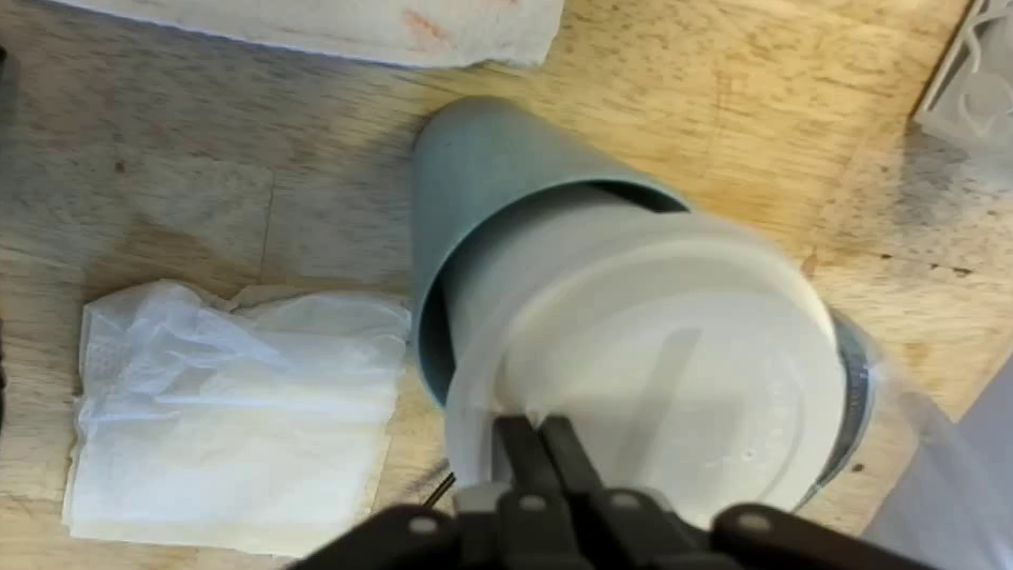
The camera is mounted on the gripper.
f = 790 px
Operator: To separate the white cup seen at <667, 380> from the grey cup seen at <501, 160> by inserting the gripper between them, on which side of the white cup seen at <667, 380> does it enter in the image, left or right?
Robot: left
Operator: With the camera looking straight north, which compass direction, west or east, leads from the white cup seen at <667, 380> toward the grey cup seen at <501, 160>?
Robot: west
